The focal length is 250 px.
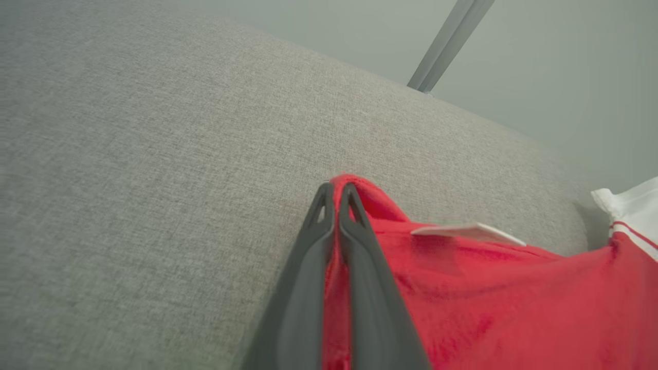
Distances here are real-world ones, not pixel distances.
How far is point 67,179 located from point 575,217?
0.377m

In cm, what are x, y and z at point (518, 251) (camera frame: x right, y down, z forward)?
(13.1, 5.0, 17.3)

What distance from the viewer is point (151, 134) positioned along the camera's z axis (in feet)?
0.455

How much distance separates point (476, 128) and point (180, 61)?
295 mm

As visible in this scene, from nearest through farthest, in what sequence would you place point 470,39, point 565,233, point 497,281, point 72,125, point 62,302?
point 62,302 → point 72,125 → point 497,281 → point 565,233 → point 470,39

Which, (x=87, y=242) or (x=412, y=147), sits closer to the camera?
(x=87, y=242)

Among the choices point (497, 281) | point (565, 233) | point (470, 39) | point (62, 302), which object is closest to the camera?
point (62, 302)

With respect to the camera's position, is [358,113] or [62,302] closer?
[62,302]

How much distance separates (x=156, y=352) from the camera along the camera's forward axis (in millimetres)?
87

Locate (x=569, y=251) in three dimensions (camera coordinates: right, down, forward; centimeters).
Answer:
(19.1, 5.8, 19.5)

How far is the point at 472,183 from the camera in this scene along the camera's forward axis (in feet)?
0.682

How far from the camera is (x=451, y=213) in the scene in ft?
0.581

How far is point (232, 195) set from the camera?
0.433 ft

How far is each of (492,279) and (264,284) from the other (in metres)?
0.132

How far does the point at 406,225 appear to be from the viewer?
0.156m

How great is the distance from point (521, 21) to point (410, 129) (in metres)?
0.485

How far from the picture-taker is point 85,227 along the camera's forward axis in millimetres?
101

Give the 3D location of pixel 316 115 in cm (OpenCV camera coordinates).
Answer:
(-1.1, -4.9, 19.8)

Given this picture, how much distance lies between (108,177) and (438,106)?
0.971ft

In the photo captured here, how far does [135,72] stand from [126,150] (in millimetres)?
73

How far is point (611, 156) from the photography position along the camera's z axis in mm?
676

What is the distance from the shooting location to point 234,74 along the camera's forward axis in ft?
0.650

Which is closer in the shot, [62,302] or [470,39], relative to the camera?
[62,302]
